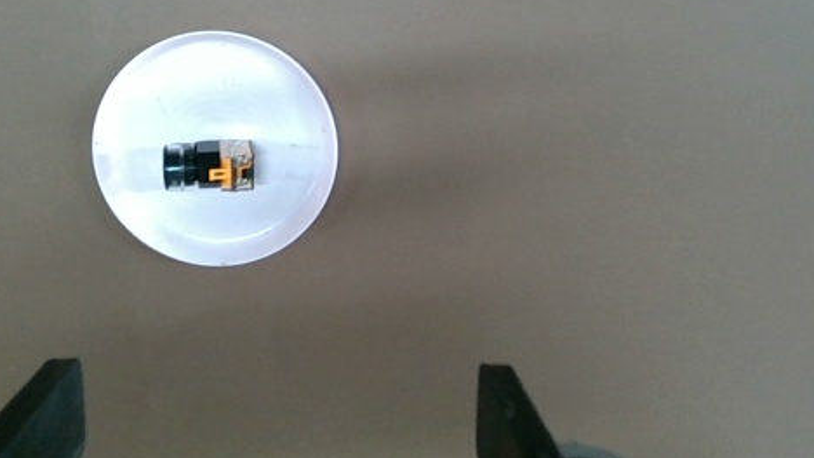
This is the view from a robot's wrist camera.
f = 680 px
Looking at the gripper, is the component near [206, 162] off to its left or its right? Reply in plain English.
Aligning the TCP with the component near [206, 162] requires a shift to the left.
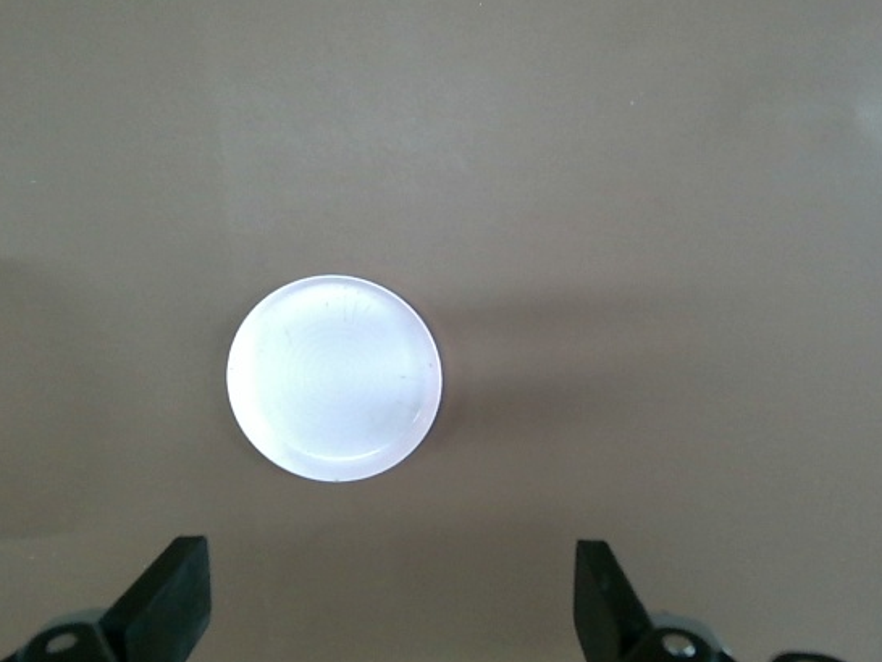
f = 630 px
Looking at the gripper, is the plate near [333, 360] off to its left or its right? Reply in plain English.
Aligning the TCP with the plate near [333, 360] requires a shift to the left.
